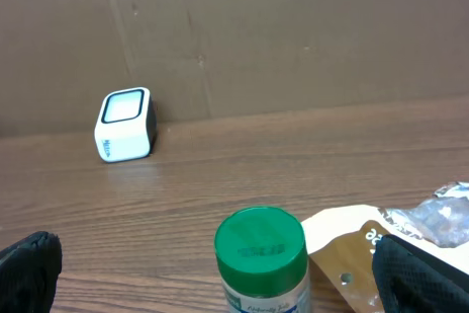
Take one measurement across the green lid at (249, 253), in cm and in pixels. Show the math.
Real size ≈ 5.9 cm
Opposite edges: (217, 259), (304, 245)
Size in the image = √((304 − 217)² + (259 − 245)²) = 88 px
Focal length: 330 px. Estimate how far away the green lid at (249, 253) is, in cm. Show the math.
Distance from the camera = focal length × real size / size in the image = 330 × 5.9 / 88 = 22.1 cm
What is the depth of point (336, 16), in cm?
52.8
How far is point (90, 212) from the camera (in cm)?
44.6
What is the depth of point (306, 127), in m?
0.546
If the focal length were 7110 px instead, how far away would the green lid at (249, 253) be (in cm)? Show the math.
Distance from the camera = focal length × real size / size in the image = 7110 × 5.9 / 88 = 476.7 cm
